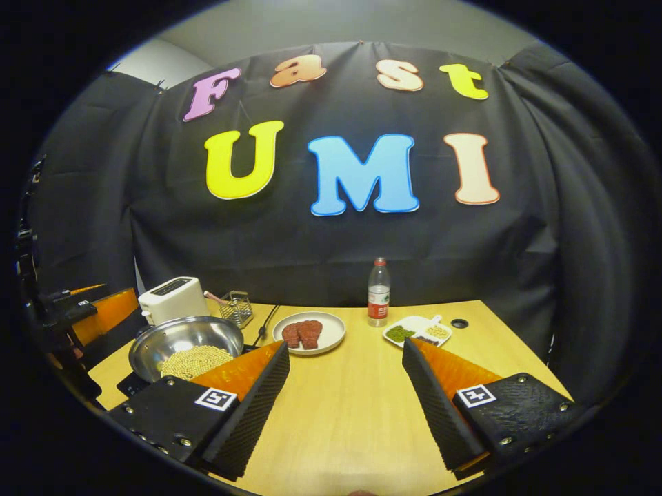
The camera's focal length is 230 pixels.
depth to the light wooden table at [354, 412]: 0.296 m
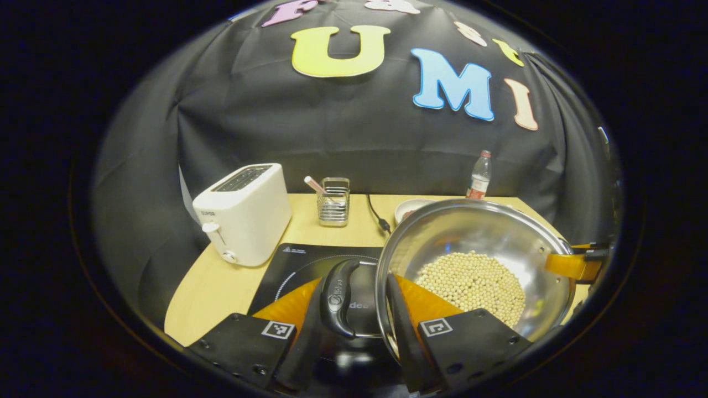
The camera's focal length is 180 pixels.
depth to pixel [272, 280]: 0.238 m
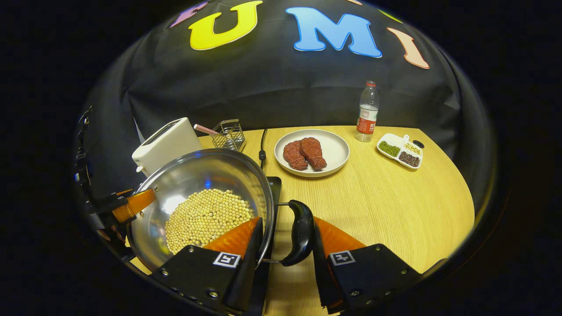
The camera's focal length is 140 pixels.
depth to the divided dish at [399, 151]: 0.326 m
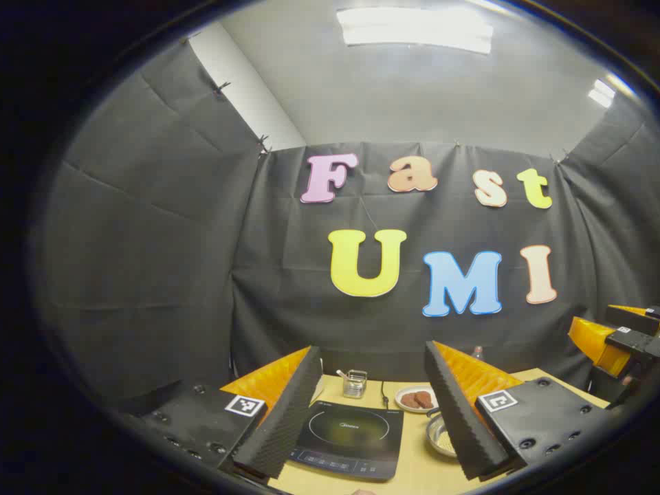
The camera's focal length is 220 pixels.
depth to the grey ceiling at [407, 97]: 1.641 m
